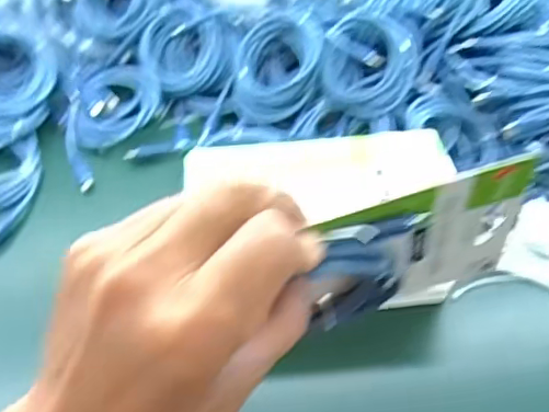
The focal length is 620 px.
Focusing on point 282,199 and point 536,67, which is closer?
point 282,199

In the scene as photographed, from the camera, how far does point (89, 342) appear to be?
195 millimetres

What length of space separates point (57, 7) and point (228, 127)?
0.206 meters

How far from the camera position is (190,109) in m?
0.588

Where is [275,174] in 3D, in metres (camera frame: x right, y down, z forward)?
(0.001, -0.021, 0.425)

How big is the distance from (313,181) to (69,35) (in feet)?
1.069

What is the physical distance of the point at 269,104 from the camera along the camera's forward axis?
560mm

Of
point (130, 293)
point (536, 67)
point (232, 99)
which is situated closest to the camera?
point (130, 293)

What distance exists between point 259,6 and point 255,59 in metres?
0.065

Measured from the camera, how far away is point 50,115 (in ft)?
1.862

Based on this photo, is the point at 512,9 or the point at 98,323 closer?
the point at 98,323

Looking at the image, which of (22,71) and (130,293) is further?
(22,71)

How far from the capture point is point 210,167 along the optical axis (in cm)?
42.7

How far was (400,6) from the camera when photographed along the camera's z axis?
0.538 meters

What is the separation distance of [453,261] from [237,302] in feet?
0.515

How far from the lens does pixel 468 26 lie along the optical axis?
0.549m

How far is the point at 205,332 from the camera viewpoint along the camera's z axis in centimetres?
18.4

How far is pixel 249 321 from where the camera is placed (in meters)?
0.193

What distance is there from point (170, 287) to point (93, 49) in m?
0.484

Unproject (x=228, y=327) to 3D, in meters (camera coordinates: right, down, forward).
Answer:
(-0.014, 0.037, 0.188)

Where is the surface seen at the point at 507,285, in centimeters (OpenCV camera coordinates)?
(17.1, 5.8, 45.1)

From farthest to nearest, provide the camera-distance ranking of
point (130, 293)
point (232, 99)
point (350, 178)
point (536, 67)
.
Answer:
point (232, 99), point (536, 67), point (350, 178), point (130, 293)

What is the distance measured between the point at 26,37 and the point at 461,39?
398 millimetres
